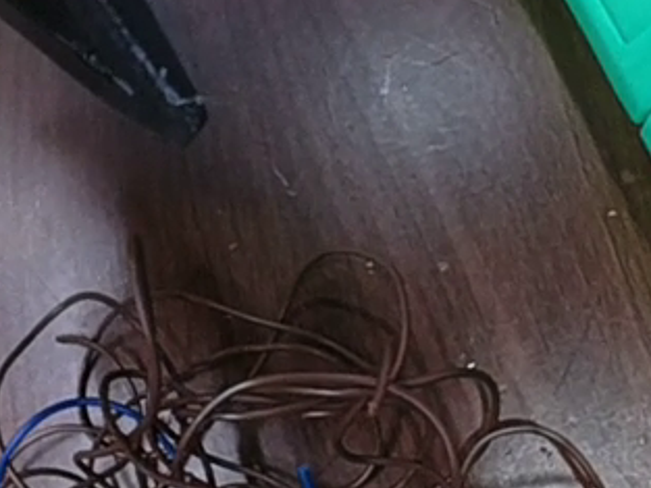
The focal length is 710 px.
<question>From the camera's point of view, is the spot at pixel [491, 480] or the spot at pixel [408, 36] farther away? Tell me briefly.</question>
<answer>The spot at pixel [408, 36], by depth.</answer>
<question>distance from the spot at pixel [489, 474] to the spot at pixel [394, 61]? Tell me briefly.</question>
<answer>0.113 m or so.</answer>
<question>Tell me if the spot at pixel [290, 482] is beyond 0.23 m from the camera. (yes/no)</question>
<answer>no</answer>
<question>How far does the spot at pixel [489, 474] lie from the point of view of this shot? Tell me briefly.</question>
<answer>0.157 m.</answer>
